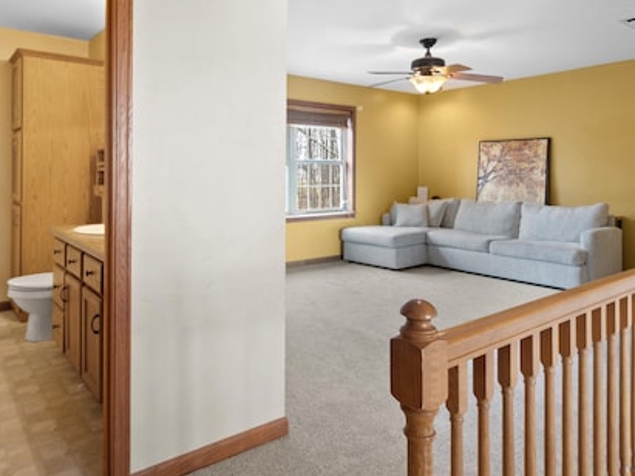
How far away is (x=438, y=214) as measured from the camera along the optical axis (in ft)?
25.0

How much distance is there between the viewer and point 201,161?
201 centimetres

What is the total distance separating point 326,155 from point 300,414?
5.23m

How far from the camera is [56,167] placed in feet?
13.5

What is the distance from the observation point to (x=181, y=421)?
2.01 metres

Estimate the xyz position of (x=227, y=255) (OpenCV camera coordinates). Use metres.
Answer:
(-0.37, 0.07, 2.12)

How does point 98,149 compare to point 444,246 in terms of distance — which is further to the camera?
point 444,246

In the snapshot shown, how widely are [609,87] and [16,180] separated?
647 cm

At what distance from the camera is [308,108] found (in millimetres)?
6908

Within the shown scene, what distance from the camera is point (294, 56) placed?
5738mm

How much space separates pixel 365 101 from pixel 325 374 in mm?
5326

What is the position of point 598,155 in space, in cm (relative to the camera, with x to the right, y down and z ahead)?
(337, -100, 655)

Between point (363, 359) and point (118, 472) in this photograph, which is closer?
point (118, 472)

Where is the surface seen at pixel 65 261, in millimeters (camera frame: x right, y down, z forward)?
(-1478, 140, 2939)

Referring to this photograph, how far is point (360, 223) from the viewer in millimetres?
7713

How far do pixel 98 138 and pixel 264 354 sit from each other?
2950 mm

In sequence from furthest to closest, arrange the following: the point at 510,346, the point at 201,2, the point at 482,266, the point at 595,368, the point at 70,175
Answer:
the point at 482,266 → the point at 70,175 → the point at 201,2 → the point at 595,368 → the point at 510,346

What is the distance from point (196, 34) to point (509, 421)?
1671mm

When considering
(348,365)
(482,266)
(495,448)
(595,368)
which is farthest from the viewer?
(482,266)

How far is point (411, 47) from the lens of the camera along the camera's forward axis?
213 inches

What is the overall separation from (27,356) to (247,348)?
191cm

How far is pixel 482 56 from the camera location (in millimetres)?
5887

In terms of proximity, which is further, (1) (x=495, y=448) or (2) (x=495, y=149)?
(2) (x=495, y=149)
